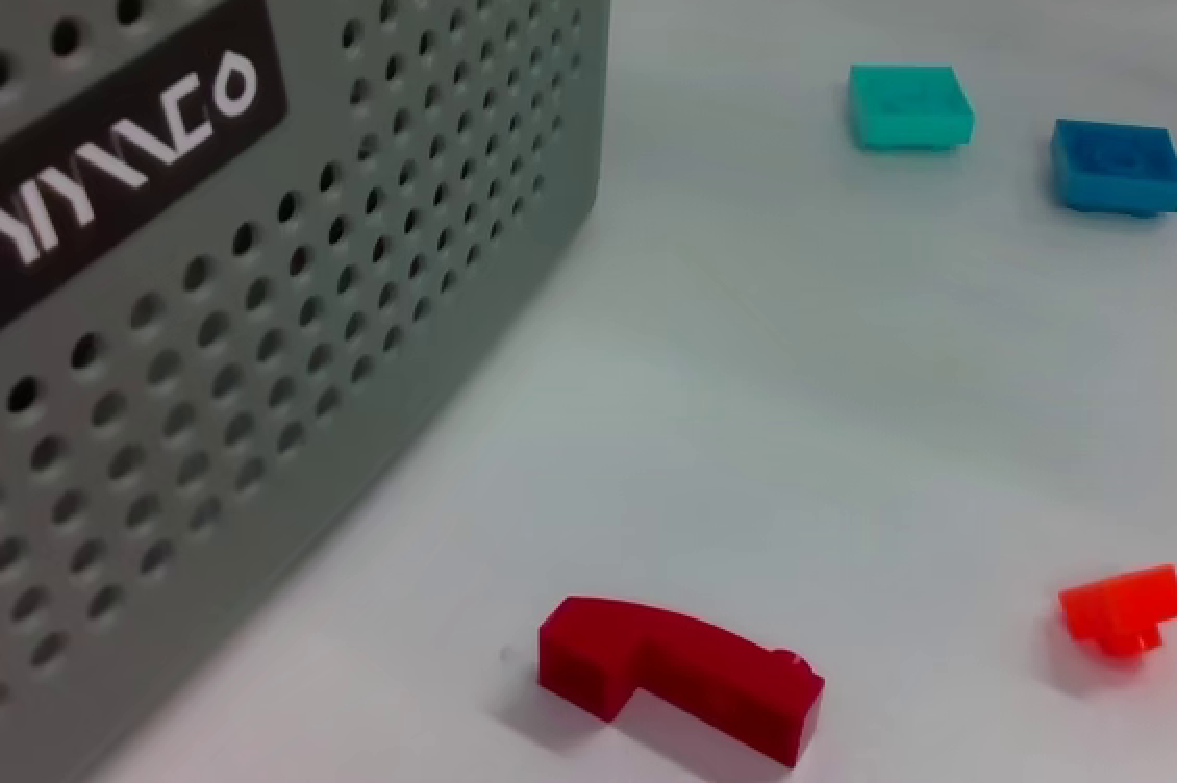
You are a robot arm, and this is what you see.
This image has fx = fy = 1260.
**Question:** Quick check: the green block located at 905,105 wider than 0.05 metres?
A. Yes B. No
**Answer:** B

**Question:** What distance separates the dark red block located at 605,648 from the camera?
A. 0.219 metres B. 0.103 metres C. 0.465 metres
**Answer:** A

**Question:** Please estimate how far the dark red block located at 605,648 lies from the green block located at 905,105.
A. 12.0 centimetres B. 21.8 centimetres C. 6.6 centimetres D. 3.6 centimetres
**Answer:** B

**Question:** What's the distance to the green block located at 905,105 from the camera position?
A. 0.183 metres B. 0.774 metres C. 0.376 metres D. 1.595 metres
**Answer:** C

